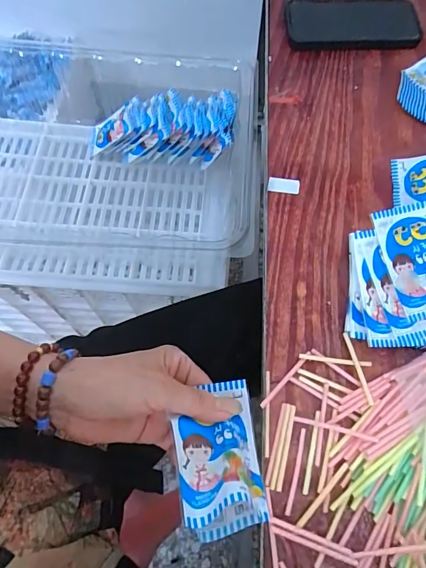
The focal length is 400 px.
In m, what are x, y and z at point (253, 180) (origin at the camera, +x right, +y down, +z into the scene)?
(0.059, -0.153, 0.586)

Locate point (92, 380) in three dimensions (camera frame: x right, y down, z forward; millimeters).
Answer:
(-82, 65, 284)

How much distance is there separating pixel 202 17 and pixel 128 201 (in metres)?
0.657

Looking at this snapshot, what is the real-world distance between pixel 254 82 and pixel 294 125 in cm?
16.2

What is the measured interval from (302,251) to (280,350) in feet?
0.323

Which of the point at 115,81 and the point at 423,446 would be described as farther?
the point at 115,81

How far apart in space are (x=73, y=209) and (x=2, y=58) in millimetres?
612

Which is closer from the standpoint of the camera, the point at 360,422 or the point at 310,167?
the point at 360,422

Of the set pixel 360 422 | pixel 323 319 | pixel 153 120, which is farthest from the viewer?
pixel 153 120

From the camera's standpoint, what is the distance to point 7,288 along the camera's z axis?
64.9 cm

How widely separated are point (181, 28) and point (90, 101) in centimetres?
34.3

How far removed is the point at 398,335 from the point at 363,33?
1.267 ft

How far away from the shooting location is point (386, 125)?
0.437 metres

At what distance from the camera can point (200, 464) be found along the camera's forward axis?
26.7 centimetres

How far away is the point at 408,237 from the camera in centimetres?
36.6

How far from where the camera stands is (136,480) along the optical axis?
475 millimetres

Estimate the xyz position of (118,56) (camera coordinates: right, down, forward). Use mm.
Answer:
(-148, -356, 623)

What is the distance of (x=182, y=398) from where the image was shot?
0.950 ft

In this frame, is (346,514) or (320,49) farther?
(320,49)

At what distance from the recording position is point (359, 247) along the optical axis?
0.362 meters

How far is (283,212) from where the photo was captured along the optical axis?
0.405 m

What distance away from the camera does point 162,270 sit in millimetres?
611

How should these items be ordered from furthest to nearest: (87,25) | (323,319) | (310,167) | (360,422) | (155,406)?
(87,25)
(310,167)
(323,319)
(360,422)
(155,406)
